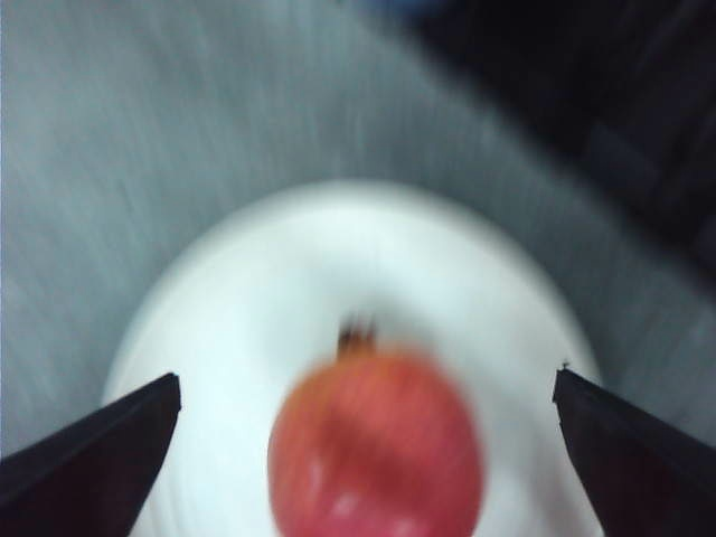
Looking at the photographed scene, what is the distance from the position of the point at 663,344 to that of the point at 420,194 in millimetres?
120

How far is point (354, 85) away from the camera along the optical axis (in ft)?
0.815

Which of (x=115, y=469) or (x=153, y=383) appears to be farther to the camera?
(x=153, y=383)

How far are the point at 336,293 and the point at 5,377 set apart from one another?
6.36 inches

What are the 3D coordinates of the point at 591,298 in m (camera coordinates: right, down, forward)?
(0.095, 0.013, 0.215)

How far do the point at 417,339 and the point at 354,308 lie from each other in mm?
32

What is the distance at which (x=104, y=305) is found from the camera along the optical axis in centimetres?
24.0

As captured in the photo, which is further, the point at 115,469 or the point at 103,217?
the point at 103,217

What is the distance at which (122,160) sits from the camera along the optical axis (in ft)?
0.842

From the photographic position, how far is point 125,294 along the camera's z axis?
239 mm

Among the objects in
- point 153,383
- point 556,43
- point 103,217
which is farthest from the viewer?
point 103,217

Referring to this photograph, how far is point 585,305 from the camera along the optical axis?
0.705 ft

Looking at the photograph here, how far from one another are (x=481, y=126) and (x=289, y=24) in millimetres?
112

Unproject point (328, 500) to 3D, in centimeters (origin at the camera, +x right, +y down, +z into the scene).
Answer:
(-1.1, 6.5, 14.1)

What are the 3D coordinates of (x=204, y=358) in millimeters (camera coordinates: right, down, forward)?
(-72, 40, 224)

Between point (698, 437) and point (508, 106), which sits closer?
point (698, 437)

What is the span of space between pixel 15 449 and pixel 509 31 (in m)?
0.288

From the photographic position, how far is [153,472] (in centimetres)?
10.2

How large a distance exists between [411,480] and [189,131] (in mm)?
199

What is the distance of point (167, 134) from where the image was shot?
256 millimetres

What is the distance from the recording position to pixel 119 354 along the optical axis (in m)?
0.232

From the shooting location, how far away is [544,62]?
0.216 m

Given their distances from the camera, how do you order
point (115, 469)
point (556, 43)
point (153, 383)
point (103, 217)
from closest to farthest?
point (115, 469) < point (153, 383) < point (556, 43) < point (103, 217)
